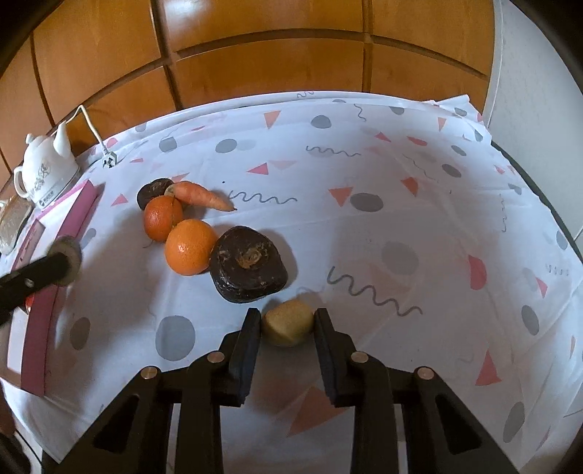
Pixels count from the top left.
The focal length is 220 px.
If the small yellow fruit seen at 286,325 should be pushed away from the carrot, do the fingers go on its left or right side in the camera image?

left

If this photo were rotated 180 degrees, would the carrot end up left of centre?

no

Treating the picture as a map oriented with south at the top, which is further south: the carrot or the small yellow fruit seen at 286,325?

the carrot

